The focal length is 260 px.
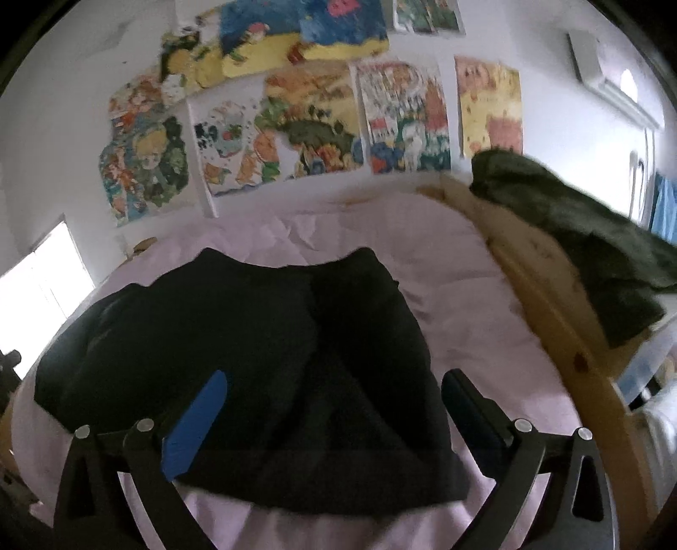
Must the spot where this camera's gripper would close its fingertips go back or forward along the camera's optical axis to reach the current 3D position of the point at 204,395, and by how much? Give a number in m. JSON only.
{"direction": "back", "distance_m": 0.041}

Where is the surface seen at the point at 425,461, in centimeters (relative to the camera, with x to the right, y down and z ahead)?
(5.2, 9.6, 11.9)

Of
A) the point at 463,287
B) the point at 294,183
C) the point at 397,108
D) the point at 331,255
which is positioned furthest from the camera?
the point at 294,183

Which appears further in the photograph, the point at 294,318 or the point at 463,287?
the point at 463,287

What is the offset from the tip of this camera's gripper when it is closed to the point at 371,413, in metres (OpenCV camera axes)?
(0.021, 0.039, 0.019)

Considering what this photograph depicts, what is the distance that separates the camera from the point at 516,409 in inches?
6.91

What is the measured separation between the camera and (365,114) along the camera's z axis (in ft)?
2.088

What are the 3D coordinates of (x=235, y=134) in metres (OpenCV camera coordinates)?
(-0.312, -0.495, 0.668)

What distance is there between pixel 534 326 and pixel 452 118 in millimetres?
686

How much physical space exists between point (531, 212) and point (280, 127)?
0.697 metres

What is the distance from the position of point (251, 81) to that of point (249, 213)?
444 millimetres

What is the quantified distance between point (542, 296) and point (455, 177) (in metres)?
0.460

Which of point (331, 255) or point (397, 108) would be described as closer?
point (331, 255)

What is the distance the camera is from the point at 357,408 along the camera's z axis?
0.153 metres

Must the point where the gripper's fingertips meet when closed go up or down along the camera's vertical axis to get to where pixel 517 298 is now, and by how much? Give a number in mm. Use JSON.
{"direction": "up", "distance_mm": 27}

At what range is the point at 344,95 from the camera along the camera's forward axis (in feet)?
1.986

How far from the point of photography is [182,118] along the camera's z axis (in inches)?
24.16

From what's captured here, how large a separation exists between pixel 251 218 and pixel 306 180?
0.211 meters

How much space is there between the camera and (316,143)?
695 mm

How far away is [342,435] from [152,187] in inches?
40.72

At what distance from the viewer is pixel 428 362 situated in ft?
0.560

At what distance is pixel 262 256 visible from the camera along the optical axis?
591 millimetres

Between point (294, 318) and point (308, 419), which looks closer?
point (308, 419)

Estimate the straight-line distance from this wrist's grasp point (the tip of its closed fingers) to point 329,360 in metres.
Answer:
0.063

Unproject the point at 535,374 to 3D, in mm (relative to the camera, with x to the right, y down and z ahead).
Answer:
(215, 88, 208)

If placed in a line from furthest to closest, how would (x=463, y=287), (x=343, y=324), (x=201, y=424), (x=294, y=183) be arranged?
(x=294, y=183) → (x=463, y=287) → (x=343, y=324) → (x=201, y=424)

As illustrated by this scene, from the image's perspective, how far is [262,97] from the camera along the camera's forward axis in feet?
1.984
